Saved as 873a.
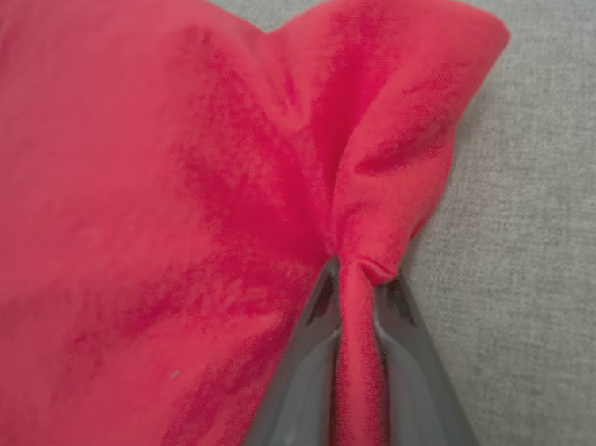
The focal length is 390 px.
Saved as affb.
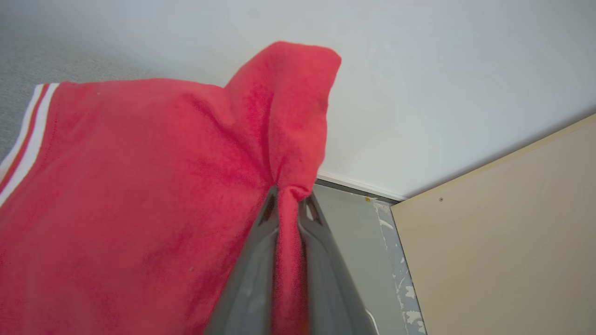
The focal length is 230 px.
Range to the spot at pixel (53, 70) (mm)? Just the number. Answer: 200
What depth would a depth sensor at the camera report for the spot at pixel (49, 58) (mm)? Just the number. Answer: 204
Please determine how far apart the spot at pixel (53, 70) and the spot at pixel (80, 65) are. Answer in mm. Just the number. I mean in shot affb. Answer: 28
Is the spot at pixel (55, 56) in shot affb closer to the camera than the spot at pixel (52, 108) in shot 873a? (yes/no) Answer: no
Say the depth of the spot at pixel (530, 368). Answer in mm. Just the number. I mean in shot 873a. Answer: 72
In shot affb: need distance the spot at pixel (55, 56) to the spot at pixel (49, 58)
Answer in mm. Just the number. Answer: 7
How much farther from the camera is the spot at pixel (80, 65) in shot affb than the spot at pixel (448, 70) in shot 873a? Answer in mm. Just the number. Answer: 130
